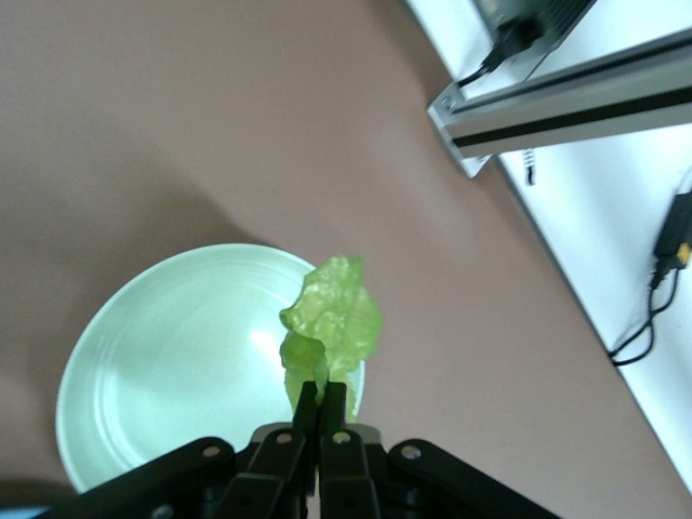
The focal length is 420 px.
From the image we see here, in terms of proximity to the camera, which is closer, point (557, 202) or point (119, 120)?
point (119, 120)

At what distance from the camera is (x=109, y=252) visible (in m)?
0.254

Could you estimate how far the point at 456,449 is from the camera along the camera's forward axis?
1.375 feet

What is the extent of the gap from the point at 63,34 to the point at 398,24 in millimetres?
236

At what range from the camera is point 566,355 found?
491 mm

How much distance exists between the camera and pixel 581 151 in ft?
1.493

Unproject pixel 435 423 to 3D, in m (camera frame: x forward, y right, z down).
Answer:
(0.401, 0.082, 0.153)

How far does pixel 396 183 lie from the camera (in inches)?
13.92

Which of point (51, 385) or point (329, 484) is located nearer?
point (329, 484)

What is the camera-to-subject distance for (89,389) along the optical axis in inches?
9.42

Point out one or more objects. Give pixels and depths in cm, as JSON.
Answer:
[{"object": "metal rail", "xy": [562, 107], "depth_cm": 26.4}, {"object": "leaf", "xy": [333, 320], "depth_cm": 16.6}, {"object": "plate", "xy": [162, 368], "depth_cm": 26.5}]

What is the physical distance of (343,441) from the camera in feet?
0.382

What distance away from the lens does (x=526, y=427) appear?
47.0 centimetres

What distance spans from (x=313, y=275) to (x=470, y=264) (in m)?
0.267

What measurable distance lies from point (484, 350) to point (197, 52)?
36.2 centimetres

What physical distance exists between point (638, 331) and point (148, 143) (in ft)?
1.979

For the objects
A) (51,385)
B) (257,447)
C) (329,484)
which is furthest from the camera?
(51,385)

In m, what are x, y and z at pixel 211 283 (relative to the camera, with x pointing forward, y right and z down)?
(0.269, -0.089, 0.013)
